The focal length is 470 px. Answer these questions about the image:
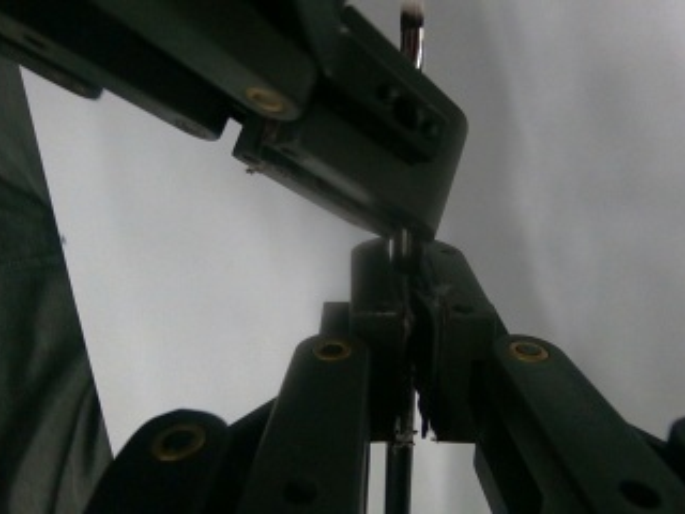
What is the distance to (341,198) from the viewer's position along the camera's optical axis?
0.09 m

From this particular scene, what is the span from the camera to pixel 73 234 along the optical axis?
0.18 m

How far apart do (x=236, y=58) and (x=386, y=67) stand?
0.082ft

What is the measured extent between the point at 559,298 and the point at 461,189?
0.05m

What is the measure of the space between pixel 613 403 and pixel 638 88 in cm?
9.8

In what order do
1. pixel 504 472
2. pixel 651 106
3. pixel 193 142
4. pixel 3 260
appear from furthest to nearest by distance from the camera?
pixel 3 260 → pixel 193 142 → pixel 651 106 → pixel 504 472

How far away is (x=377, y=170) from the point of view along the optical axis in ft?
0.26

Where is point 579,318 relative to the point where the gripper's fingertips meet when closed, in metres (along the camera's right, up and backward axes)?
(0.062, -0.013, -0.032)

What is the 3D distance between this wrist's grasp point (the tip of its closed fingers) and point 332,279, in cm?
5.2

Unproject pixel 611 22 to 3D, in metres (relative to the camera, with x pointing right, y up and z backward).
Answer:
(0.084, 0.074, -0.142)

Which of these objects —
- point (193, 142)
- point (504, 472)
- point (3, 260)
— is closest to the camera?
point (504, 472)

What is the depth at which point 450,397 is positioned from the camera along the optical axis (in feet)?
0.25

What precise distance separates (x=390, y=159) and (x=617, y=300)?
0.10 m

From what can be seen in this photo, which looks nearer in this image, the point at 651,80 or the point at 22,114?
the point at 651,80

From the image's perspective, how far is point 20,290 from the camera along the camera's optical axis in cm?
24.7

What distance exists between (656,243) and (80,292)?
204 millimetres

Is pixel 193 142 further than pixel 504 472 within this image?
Yes

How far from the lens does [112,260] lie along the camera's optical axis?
180 mm

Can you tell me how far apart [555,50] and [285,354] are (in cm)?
13.5

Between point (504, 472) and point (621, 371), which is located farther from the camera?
point (621, 371)

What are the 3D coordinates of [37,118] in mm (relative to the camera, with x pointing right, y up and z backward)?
(-121, 55, -187)

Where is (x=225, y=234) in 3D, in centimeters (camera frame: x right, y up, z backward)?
(-4.2, 0.8, -17.0)

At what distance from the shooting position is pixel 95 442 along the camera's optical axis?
0.24m

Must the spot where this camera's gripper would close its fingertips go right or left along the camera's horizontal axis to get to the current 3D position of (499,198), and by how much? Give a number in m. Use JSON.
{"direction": "right", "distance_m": 0.039}

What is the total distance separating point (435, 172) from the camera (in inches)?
3.44

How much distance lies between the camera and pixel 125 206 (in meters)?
0.18

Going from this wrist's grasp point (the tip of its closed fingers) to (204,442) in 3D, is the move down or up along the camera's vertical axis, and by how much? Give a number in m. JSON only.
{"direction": "down", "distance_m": 0.017}
